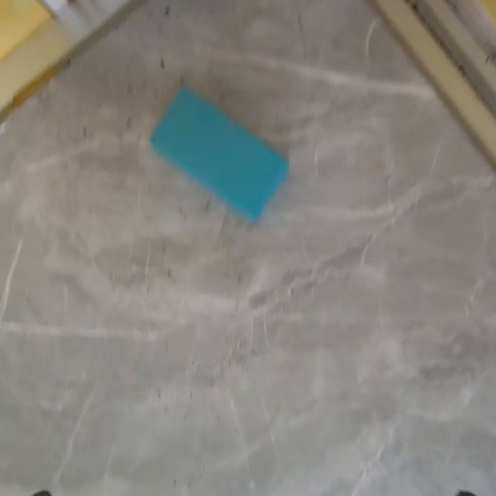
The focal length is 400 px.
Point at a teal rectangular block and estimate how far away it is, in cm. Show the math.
Position in the image: (239, 168)
Endpoints: (165, 115), (273, 194)
Span in the image = sqrt((273 - 165)**2 + (194 - 115)**2) = 134 px
Real span ~ 6.1 cm
Distance = focal length * real span / span in the image = 400 * 6.1 / 134 = 18.2 cm
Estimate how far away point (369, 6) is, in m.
0.19
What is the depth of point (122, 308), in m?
0.20
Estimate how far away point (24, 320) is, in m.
0.20
